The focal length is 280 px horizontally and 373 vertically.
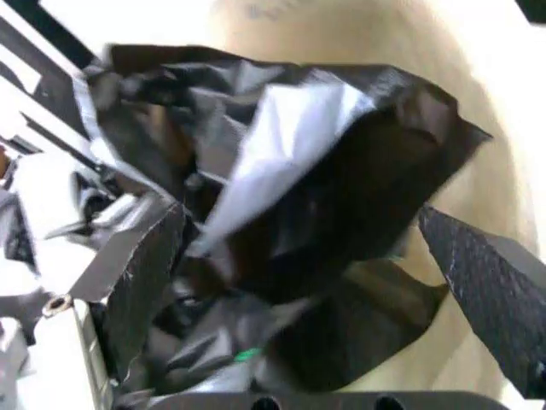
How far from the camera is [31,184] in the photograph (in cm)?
18.6

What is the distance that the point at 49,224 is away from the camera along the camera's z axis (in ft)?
0.613

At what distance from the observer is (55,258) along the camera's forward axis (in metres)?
0.189

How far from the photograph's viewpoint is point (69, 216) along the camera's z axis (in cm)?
19.1

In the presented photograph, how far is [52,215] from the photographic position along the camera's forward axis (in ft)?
0.616

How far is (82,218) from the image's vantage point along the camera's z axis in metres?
0.196

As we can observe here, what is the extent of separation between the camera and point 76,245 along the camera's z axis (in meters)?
0.196

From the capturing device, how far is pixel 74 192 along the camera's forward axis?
0.193m
